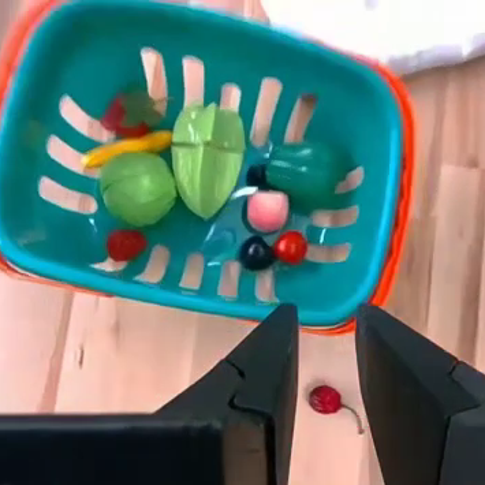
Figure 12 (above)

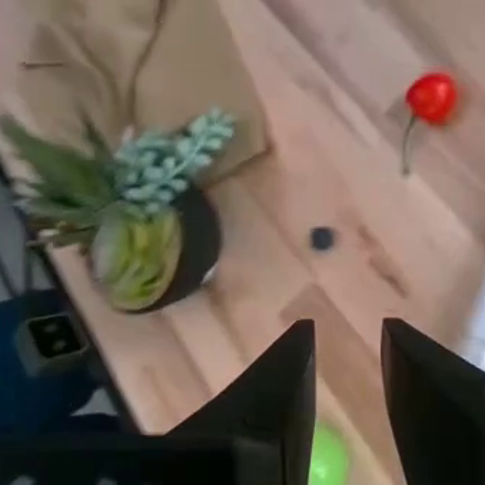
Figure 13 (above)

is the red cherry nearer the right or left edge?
Right

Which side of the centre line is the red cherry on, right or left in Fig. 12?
Left

